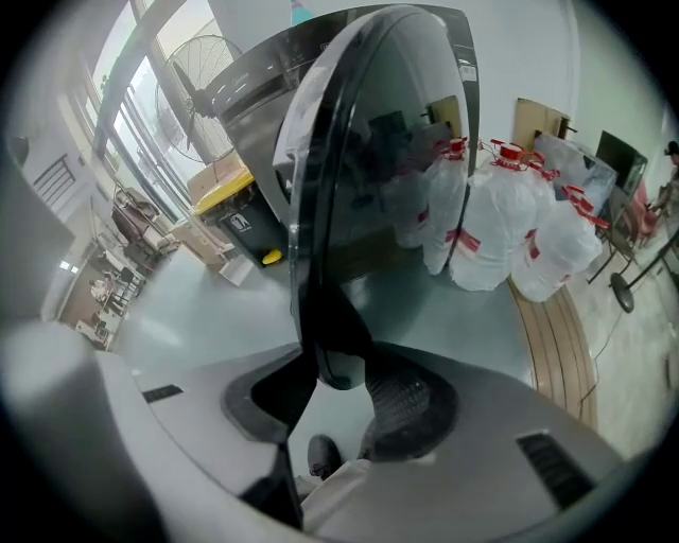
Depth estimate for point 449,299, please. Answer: Approximately 58.3 cm
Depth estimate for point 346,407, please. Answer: Approximately 47.0 cm
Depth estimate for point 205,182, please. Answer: Approximately 102.2 cm
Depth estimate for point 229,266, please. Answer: Approximately 105.9 cm
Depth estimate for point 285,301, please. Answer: Approximately 82.3 cm
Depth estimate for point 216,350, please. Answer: Approximately 73.9 cm
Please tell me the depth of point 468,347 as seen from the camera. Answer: Approximately 46.4 cm
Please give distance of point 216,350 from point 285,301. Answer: Approximately 54.2 cm
